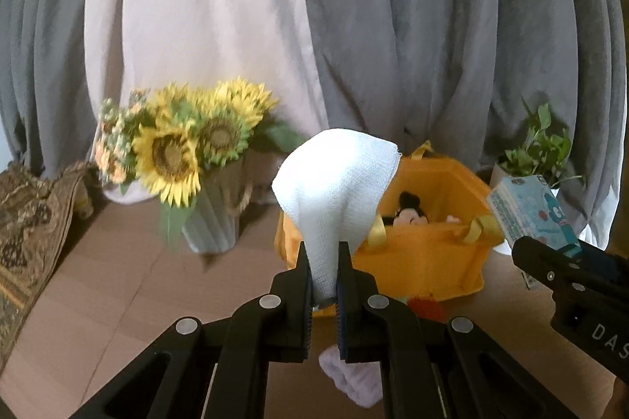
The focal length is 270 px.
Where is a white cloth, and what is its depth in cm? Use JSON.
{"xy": [330, 185], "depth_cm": 11.6}
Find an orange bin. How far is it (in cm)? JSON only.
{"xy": [436, 259], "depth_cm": 30.3}
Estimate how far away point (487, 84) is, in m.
0.388
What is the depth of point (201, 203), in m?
0.352
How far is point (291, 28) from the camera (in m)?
0.419
